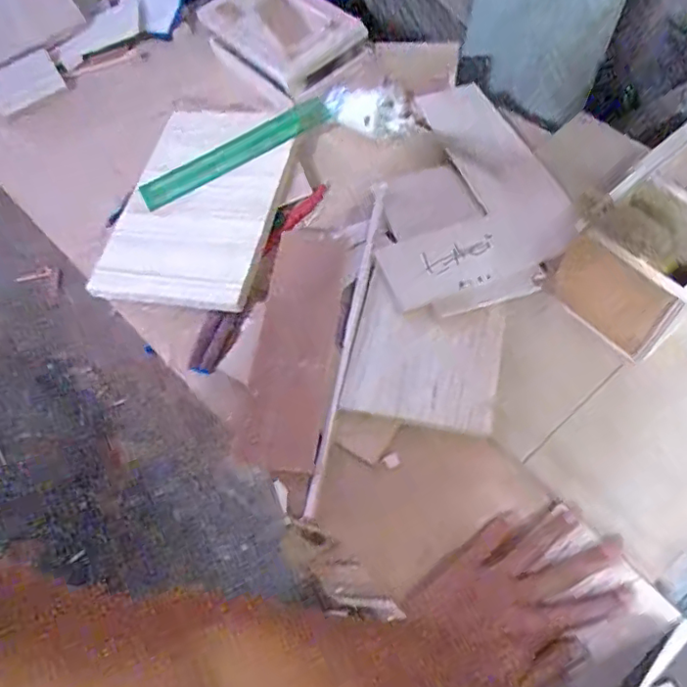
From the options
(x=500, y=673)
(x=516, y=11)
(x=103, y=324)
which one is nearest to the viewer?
(x=500, y=673)

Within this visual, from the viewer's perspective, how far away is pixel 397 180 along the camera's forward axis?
2.246 feet

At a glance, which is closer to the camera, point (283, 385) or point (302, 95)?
point (283, 385)

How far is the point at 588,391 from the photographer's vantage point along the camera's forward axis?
54.6 cm

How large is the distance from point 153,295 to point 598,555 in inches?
20.33

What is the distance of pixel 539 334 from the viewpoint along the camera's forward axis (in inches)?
22.31

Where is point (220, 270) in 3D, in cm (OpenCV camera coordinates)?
(-13.6, -8.1, 63.0)

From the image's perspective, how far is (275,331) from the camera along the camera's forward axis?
0.603m

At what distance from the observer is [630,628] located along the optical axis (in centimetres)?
44.4

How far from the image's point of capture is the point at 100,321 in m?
1.851

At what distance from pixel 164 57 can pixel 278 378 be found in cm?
66.2

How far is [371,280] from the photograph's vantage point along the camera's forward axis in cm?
61.8

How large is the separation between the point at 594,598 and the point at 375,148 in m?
0.563

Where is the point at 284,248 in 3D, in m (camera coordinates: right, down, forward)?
(-0.069, -0.111, 0.659)

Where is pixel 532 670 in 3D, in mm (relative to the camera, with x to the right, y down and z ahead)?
(145, 251, 435)

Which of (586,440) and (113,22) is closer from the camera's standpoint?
(586,440)

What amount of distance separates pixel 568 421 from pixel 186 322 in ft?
1.452

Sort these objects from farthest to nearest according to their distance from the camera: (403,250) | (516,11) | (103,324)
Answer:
1. (103,324)
2. (516,11)
3. (403,250)

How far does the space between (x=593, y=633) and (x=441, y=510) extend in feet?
0.497

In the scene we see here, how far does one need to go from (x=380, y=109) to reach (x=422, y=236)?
0.200 m

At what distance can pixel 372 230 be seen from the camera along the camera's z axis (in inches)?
25.76

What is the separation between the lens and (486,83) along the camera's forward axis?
92.5 cm

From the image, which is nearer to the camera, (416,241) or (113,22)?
(416,241)
